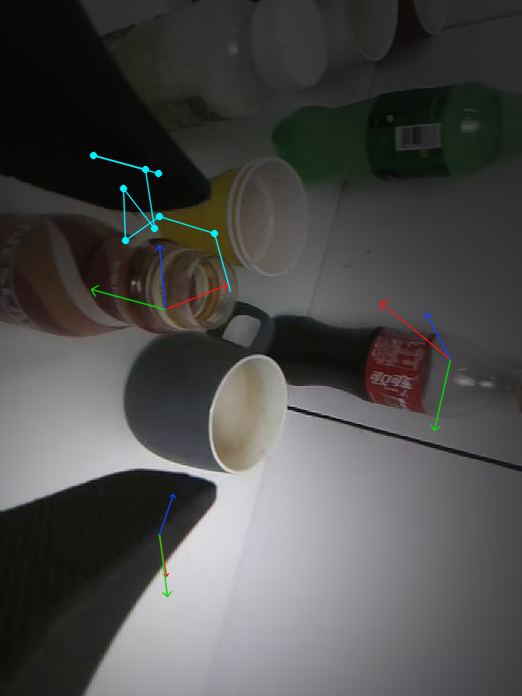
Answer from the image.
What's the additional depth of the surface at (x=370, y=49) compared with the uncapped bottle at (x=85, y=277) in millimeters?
193

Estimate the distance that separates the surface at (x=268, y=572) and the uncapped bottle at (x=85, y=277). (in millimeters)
346

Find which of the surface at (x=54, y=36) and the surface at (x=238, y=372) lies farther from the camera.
surface at (x=238, y=372)

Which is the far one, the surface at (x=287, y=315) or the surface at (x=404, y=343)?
surface at (x=287, y=315)

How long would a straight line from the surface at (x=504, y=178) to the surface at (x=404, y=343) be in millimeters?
172

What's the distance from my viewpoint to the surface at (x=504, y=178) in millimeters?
436

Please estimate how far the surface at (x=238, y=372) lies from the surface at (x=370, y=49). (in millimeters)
259

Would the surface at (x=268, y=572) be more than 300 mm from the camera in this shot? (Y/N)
Y

